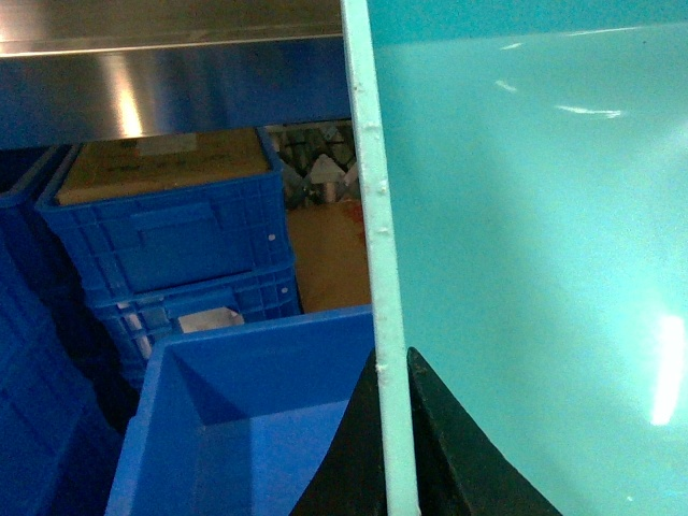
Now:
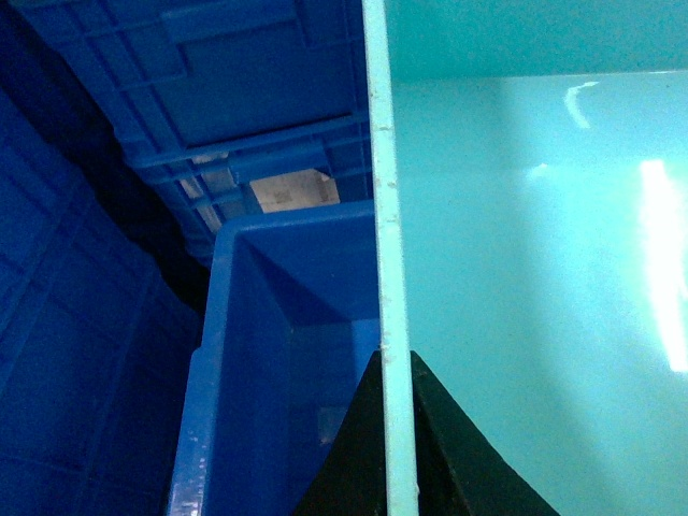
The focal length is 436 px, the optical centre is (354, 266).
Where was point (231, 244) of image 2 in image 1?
[162, 352]
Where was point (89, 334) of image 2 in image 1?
[33, 440]
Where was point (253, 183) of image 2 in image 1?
[180, 318]
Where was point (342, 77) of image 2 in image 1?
[244, 249]
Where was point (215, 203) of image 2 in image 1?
[150, 334]
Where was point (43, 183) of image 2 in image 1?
[22, 319]
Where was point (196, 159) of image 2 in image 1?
[139, 301]
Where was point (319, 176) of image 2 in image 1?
[230, 313]
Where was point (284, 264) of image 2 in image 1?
[199, 368]
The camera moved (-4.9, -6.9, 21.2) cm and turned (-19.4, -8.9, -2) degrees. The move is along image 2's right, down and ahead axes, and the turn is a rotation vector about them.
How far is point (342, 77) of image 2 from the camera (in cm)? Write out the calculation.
Same point in image 1: (244, 249)
Lens distortion: small
With the camera's turn undone = (244, 249) rotated by (19.4, 8.9, 2) degrees = (312, 93)
Parallax in x = 312 - 342 = -30 px
Pixels from centre = 312 - 354 = -42 px
Depth = (focal length * move right - pixels from centre * move ahead) / parallax = (436 * (-4.9) - (-42) * 21.2) / (-30) = (-2136.4 - (-890.4)) / (-30) = -1246 / (-30) = 41.5 cm
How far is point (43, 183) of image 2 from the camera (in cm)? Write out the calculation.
Same point in image 1: (22, 319)
Lens distortion: small
With the camera's turn undone = (22, 319) rotated by (19.4, 8.9, 2) degrees = (114, 162)
Parallax in x = 114 - 43 = 71 px
Pixels from centre = 114 - 354 = -240 px
Depth = (focal length * move right - pixels from centre * move ahead) / parallax = (436 * (-4.9) - (-240) * 21.2) / 71 = (-2136.4 - (-5088)) / 71 = 2951.6 / 71 = 41.6 cm
